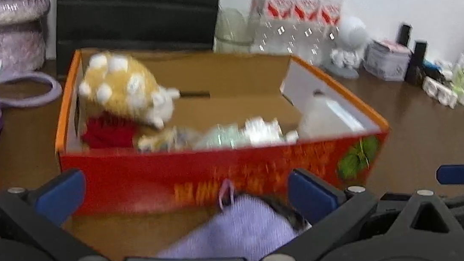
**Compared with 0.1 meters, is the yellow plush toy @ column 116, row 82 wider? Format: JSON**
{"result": false}

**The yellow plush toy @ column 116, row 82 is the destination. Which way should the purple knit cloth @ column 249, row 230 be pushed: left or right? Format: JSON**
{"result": "left"}

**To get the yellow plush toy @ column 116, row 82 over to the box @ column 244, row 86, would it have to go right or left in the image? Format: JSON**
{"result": "right"}

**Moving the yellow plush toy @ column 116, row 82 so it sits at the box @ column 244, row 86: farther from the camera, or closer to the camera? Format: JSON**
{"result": "farther"}

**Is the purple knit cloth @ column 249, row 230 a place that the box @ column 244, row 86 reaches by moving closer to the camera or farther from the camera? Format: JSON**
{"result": "closer"}

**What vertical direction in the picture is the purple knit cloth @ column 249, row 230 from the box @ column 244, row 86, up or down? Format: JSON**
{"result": "down"}

